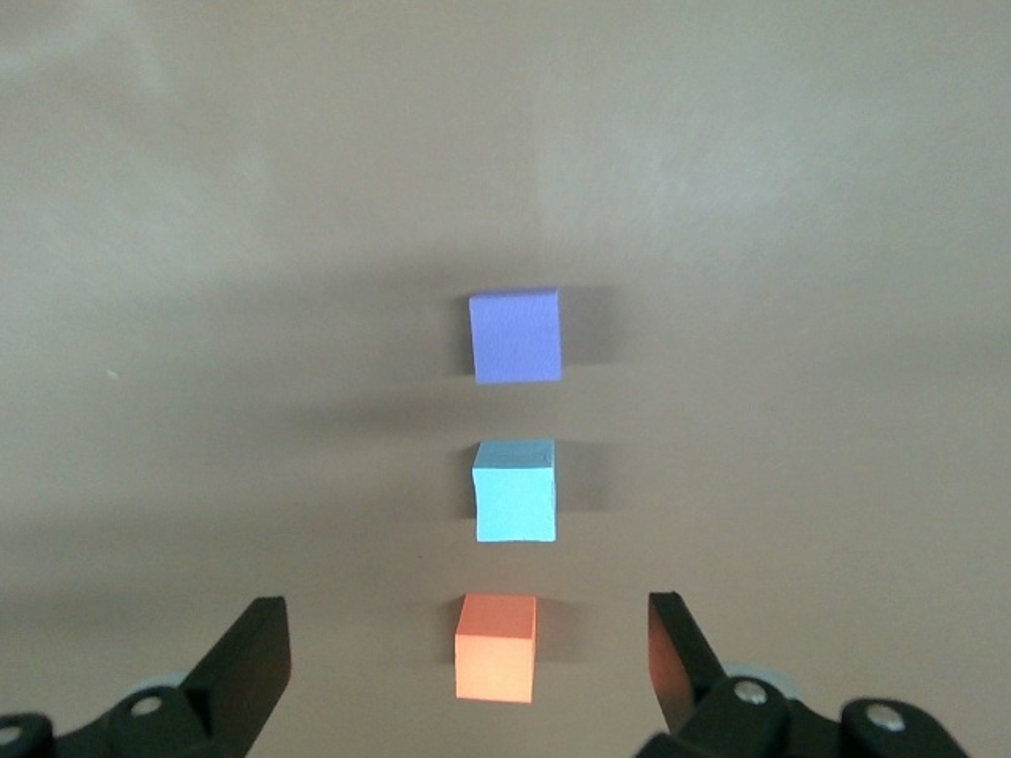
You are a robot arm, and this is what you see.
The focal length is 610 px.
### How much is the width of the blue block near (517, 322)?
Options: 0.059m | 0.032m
0.059m

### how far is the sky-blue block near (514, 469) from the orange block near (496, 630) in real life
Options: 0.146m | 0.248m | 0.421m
0.146m

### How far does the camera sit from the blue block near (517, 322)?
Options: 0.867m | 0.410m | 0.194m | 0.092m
0.410m

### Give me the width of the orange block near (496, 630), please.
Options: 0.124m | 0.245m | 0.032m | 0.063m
0.063m

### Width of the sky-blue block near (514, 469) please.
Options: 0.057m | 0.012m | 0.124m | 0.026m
0.057m

